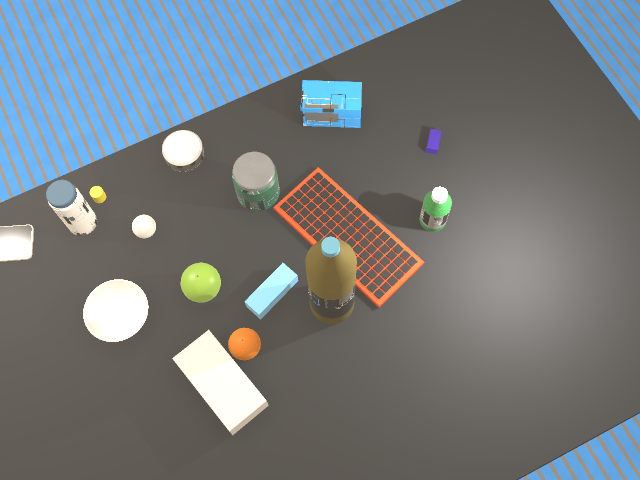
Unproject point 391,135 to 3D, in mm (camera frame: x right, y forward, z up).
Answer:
(153, 1724, 224)

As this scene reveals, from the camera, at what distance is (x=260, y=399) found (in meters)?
1.47

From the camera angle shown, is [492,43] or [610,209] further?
[492,43]

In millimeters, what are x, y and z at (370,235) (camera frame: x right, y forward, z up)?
(102, 1622, 9)

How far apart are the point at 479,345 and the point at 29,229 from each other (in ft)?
3.08

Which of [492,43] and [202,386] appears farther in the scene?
[492,43]

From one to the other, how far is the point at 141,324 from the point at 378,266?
47.5 cm

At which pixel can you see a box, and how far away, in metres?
(331, 103), 1.670 metres

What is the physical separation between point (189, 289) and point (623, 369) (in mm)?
840

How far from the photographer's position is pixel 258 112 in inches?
68.98

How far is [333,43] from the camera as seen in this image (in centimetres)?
261.7

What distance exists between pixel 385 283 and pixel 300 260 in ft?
0.59

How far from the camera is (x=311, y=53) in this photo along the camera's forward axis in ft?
8.55

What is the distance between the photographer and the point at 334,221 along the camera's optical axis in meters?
1.64

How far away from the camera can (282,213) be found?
164.7 cm

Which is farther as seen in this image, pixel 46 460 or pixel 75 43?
pixel 75 43

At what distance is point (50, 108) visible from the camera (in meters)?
2.55

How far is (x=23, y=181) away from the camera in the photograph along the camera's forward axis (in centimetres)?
245.6
